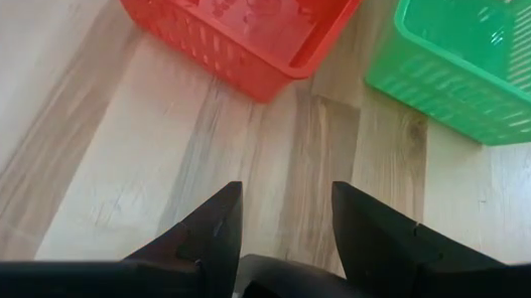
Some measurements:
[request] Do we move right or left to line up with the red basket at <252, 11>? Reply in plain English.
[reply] To bring the tool in line with the red basket at <252, 11>, nudge it left.
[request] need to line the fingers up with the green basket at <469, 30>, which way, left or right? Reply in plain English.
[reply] Measured against the claw, the green basket at <469, 30> lies right.
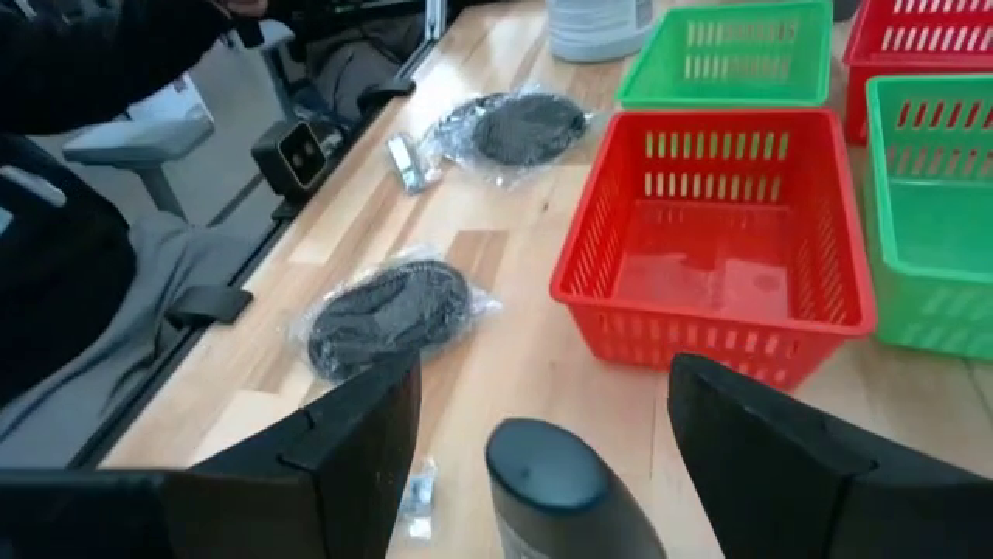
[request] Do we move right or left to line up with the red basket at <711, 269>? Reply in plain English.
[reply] To bring the tool in line with the red basket at <711, 269>, nudge it right.
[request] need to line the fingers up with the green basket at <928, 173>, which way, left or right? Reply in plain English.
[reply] Measured against the claw, the green basket at <928, 173> lies right.
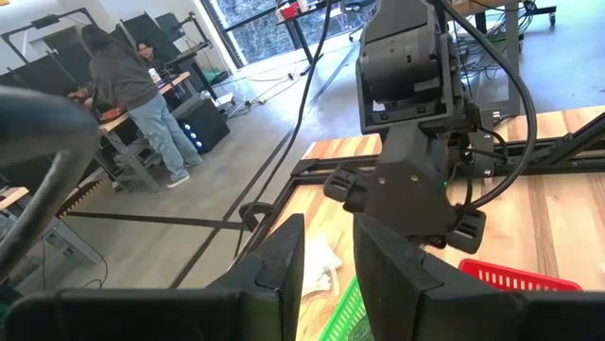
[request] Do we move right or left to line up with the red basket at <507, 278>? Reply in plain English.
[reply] To bring the tool in line with the red basket at <507, 278>, nudge it right.
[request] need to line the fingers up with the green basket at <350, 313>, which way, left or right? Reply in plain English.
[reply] Measured against the claw, the green basket at <350, 313> lies right.
